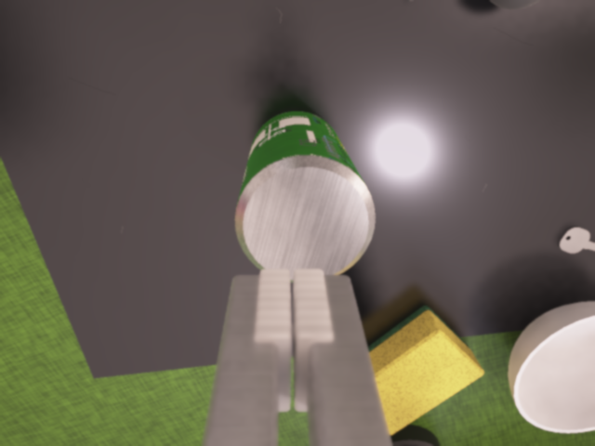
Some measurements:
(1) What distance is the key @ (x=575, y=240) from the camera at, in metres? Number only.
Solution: 0.337
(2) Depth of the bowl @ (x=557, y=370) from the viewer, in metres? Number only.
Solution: 0.394
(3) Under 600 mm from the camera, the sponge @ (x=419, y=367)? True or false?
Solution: true
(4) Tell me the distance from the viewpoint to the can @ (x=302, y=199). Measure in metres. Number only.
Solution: 0.185
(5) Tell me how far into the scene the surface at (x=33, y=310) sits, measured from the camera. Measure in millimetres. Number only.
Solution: 350
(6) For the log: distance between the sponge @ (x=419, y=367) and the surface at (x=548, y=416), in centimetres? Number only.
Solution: 13.9
